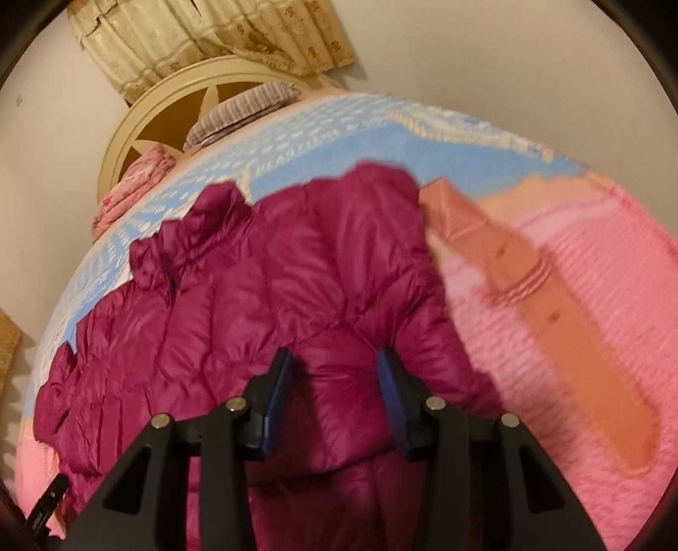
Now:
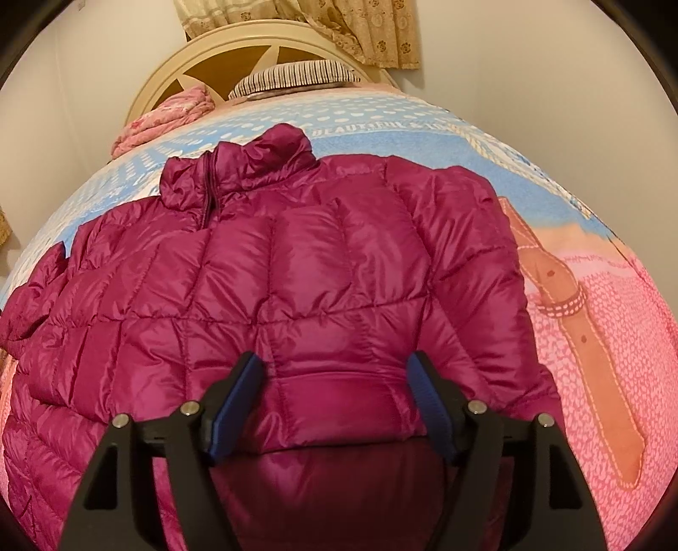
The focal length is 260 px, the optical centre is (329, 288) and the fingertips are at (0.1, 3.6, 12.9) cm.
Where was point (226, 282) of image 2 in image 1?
[180, 347]
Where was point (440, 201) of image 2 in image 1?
[348, 217]
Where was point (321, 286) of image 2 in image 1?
[249, 334]
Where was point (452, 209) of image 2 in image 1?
[356, 223]
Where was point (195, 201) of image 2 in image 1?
[159, 280]
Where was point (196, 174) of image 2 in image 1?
[153, 256]
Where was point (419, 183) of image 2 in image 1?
[331, 203]
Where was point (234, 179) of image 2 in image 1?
[183, 252]
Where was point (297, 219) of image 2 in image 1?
[231, 278]
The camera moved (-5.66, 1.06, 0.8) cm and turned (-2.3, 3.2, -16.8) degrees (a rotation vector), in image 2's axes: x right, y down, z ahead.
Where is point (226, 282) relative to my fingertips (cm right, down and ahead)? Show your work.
Match in image 1: (180, 347)
Lens distortion: too large to triangulate
Depth by eye ~ 14.7 cm
Right of the camera ~ -6.2 cm
Down from the camera ~ -0.4 cm
From the fingertips = (right, down, depth) - fingertips = (-6.2, -0.4, 14.7) - (0.1, 3.6, 12.9) = (-6.3, -4.0, 1.8) cm
Is that point where the fingertips would close? no
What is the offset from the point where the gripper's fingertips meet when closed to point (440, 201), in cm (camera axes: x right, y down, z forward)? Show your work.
Match in image 1: (348, 217)
Lens distortion: too large to triangulate
Depth by eye ~ 15.5 cm
Right of the camera ~ 7.4 cm
Down from the camera ~ -5.8 cm
From the fingertips = (right, down, depth) - fingertips = (7.4, -5.8, 15.5) - (0.1, 3.6, 12.9) = (7.3, -9.4, 2.6) cm
Is that point where the fingertips would close? no
